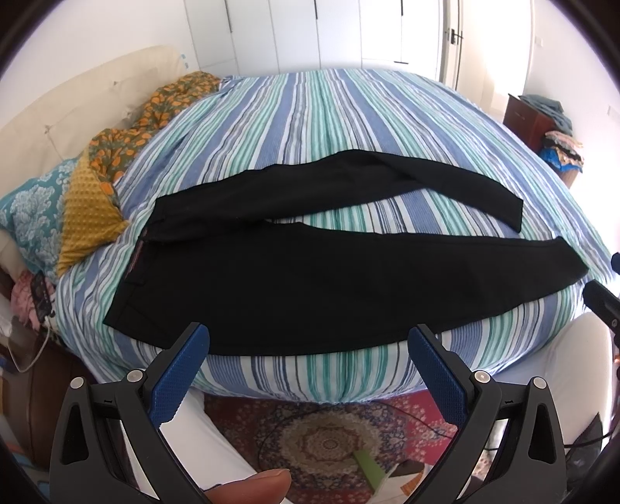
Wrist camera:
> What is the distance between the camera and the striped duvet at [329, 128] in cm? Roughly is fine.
It's about 62 centimeters away.
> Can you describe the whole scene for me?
A wide-angle view shows a bedroom with a large bed under a striped cover, and a black garment laid out across it. Patterned cushions rest near a pale padded headboard on the left, and a small wooden unit with folded cloth on top stands on the far right side. Two gripper fingers with blue pads reach in from the bottom, above a patterned rug.
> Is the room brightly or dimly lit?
Brightly lit
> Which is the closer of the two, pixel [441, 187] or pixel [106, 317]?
pixel [106, 317]
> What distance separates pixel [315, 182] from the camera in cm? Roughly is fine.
I'd estimate 46 centimeters.
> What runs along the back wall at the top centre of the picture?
White wardrobe doors
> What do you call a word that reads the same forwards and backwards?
It is called a palindrome.
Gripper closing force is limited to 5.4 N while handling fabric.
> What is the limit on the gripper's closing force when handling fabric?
5.4 N
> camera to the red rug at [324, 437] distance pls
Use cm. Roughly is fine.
It's roughly 54 centimeters from the lens.
